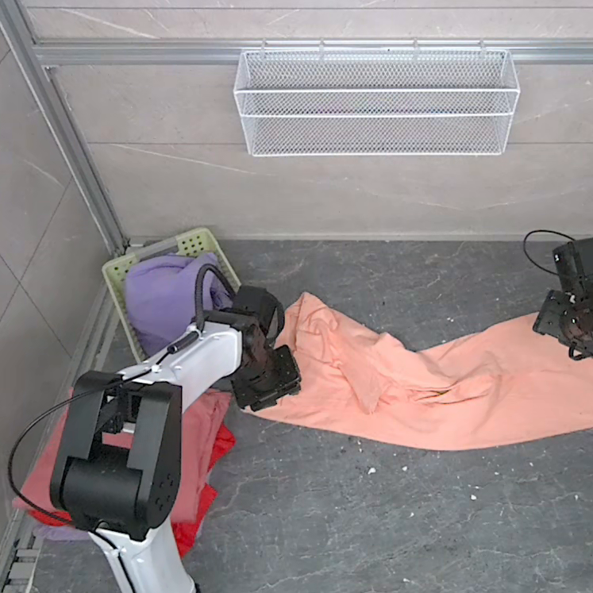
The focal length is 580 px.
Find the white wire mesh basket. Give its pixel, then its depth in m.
(292, 109), 0.953 m
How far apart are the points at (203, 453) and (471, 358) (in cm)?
48.1
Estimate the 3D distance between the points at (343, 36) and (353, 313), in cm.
48.8
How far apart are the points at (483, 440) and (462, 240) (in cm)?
45.3
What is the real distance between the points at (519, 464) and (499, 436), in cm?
5.6
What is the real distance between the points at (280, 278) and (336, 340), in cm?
20.4
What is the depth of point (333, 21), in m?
0.903
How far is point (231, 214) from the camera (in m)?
1.208
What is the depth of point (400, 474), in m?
0.911
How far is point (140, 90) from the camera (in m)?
1.002
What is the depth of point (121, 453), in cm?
51.9
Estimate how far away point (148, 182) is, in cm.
116.4
